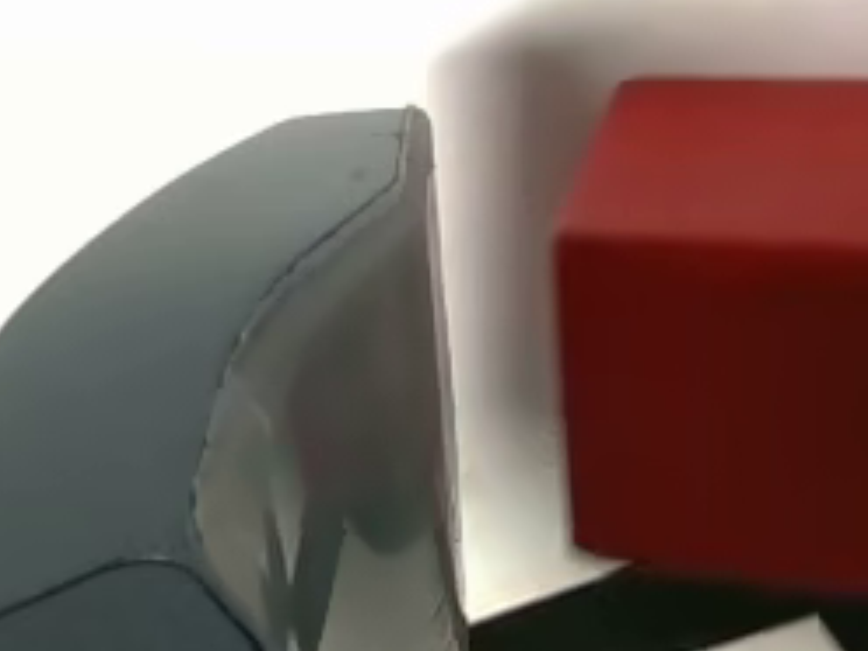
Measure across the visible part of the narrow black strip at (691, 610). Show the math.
True size ≈ 4.8 cm
Edge pixels: (486, 618), (812, 606)
Apparent size = √((812 - 486)² + (618 - 606)²) = 326 px
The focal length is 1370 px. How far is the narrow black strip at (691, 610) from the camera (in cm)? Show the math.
Distance = focal length · true size / apparent size = 1370 · 4.8 / 326 = 20.2 cm
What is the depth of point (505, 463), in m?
0.191
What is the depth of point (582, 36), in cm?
15.6
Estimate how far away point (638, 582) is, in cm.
19.5
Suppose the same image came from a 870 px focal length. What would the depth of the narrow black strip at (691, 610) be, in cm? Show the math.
Distance = focal length · true size / apparent size = 870 · 4.8 / 326 = 12.8 cm
